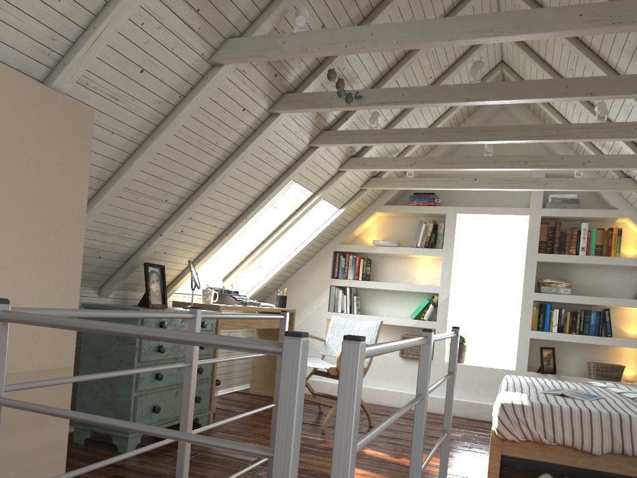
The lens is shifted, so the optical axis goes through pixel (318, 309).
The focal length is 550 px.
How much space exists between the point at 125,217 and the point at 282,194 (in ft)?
5.08

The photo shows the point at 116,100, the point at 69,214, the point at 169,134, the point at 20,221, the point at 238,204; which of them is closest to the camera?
the point at 20,221

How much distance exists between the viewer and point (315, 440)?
11.5 ft

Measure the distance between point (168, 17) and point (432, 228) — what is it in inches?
131

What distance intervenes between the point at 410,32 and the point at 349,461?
177 cm

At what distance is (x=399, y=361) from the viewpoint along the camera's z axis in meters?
5.01

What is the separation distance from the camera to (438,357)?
16.0 ft

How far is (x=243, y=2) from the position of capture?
2.22m

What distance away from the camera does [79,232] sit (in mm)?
2100

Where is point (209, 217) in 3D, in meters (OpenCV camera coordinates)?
(-0.69, -0.59, 3.47)

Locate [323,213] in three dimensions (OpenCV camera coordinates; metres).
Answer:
(0.05, -0.84, 4.77)

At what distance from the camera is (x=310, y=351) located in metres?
5.31

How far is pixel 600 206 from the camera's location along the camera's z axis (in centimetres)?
465

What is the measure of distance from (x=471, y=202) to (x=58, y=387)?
400 cm

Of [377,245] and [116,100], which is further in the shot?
[377,245]

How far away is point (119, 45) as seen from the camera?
203 centimetres

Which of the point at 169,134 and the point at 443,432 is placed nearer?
the point at 443,432

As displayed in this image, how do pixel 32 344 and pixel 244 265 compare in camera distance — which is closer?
pixel 32 344

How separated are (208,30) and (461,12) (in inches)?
69.6

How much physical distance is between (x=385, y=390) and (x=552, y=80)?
10.2ft

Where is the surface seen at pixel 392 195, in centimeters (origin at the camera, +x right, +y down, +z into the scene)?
(69, -106, 506)

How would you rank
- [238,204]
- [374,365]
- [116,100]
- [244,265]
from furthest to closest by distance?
[374,365]
[244,265]
[238,204]
[116,100]

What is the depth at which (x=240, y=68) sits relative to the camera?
2528 millimetres
